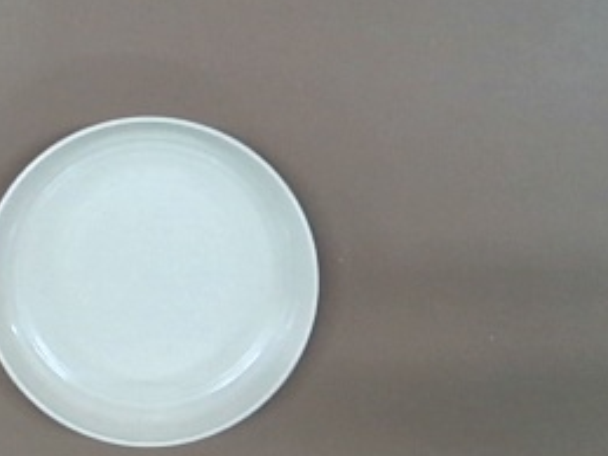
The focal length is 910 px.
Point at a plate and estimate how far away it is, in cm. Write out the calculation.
Location: (149, 271)
Edges: (149, 118), (149, 445)
Span in the image = 445 - 118 = 327 px
Actual span ≈ 19.9 cm
Distance = focal length · actual span / span in the image = 910 · 19.9 / 327 = 55.4 cm
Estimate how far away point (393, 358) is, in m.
0.567
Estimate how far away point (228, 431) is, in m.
0.573
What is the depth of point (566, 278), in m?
0.561
